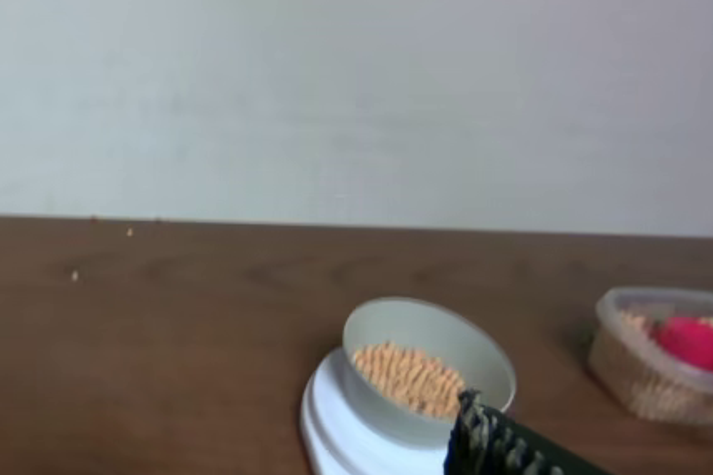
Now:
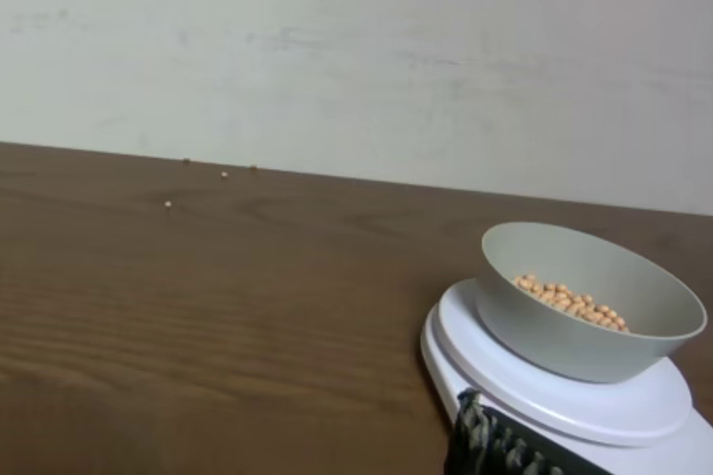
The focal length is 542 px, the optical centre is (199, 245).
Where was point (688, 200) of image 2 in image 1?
[538, 222]
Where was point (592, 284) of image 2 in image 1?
[438, 350]
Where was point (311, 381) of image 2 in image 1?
[204, 463]
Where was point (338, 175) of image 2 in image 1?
[237, 221]
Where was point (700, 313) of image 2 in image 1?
[510, 383]
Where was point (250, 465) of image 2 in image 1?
out of view
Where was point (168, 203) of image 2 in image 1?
[75, 274]
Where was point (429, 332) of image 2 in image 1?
[306, 405]
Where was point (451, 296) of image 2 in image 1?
[323, 371]
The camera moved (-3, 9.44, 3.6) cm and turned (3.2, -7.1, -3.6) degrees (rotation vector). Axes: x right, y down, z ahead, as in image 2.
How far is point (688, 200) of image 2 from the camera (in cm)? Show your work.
Same point in image 1: (538, 222)
Lens distortion: too large to triangulate
Estimated depth ≈ 63.1 cm
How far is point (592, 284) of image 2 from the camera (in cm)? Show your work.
Same point in image 1: (438, 350)
Lens distortion: small
With the camera's turn undone = (438, 350) rotated by (-3.2, 7.1, 3.6) degrees = (519, 408)
Disparity in y = 408 - 284 = 124 px
Pixels from centre = 408 - 245 = 163 px
Depth = (focal length · move down - pixels from centre · move ahead) / disparity = (542 · 9.44 - 163 · 3.6) / 124 = (5116.48 - 586.8) / 124 = 4529.68 / 124 = 36.5 cm
